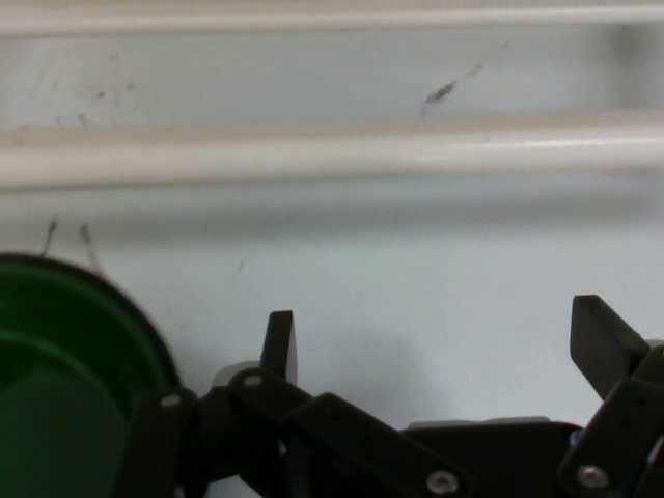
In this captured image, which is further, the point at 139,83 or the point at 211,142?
the point at 139,83

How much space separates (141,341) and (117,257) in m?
0.080

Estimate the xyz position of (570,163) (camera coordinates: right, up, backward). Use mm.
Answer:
(79, 28, -210)

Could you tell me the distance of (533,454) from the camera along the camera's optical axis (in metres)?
0.108

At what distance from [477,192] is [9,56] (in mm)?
258

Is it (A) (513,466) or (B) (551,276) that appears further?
(B) (551,276)

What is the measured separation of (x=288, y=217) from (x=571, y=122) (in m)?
0.140

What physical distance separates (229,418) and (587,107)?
28.6cm

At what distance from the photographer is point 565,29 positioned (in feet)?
1.166

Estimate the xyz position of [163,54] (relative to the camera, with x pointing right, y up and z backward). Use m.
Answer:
(-0.092, 0.106, -0.344)

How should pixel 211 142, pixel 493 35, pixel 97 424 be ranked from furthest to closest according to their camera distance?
1. pixel 493 35
2. pixel 97 424
3. pixel 211 142

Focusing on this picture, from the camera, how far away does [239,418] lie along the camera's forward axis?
13.4 centimetres

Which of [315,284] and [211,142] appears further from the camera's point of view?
[315,284]

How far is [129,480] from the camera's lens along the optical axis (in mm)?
105

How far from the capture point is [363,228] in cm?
30.2

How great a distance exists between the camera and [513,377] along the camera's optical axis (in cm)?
28.2

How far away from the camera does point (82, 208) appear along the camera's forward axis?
0.994 feet

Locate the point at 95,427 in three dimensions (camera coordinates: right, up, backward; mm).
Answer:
(-100, -76, -269)

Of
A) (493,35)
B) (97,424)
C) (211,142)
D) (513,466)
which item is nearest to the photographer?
(513,466)

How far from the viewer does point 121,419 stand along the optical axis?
0.880 feet

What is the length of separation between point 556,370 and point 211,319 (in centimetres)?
15.8

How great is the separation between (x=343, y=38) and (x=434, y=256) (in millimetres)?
137

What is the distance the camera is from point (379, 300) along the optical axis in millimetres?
292
